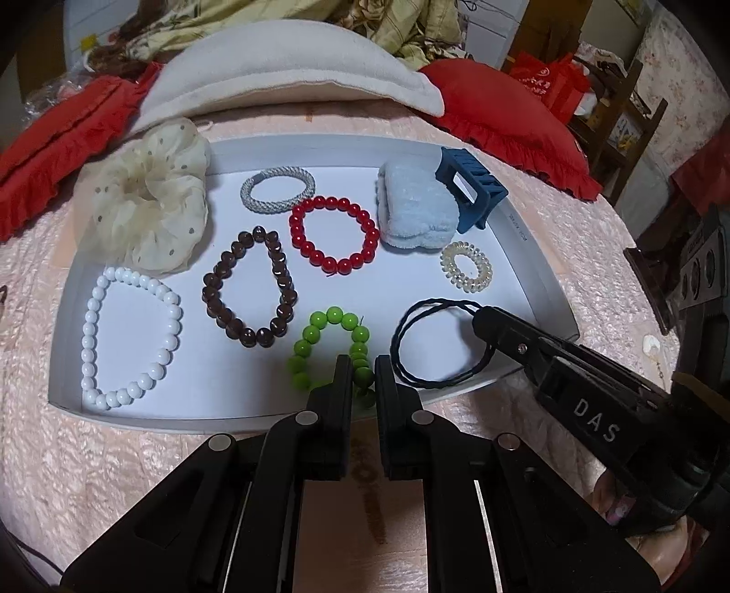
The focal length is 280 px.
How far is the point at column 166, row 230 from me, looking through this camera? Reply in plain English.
The camera is 0.151 m from the point at column 166, row 230.
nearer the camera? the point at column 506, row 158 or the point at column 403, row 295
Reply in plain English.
The closer one is the point at column 403, row 295.
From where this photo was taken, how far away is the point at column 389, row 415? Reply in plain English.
Its depth is about 0.081 m.
